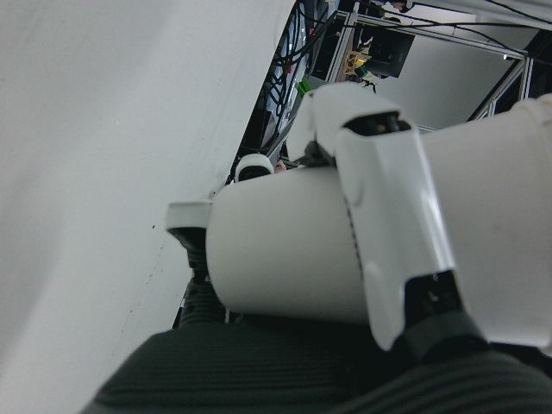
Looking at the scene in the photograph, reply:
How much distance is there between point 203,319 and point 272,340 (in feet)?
0.14

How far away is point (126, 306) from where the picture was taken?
0.36 metres

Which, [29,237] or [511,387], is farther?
[29,237]

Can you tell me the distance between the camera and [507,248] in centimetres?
8.8

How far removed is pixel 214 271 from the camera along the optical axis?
0.11 meters

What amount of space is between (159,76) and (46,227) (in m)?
0.14

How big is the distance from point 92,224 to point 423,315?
252mm

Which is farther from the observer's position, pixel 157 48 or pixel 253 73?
pixel 253 73

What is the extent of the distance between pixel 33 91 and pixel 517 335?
220 mm

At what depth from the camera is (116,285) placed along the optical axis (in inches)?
12.92

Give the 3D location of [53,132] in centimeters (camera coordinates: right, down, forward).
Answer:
(-12.0, -4.2, 21.4)

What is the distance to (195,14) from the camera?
32.9 cm

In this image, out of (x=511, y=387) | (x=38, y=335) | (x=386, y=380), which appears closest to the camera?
(x=511, y=387)

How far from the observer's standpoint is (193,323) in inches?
5.15

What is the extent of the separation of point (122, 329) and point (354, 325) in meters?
0.31

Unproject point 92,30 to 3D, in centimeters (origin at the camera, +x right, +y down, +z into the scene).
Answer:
(-10.2, -9.9, 22.1)

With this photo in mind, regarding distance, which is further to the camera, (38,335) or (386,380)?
(38,335)

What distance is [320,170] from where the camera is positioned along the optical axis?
0.11 m

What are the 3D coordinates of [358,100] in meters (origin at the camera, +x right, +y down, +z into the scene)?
(0.018, -0.024, 0.087)

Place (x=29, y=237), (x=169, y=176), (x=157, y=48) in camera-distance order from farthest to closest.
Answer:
(x=169, y=176) → (x=157, y=48) → (x=29, y=237)

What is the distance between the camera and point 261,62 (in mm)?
552

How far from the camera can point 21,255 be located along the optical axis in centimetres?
21.7

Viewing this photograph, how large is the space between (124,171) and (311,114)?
0.736ft
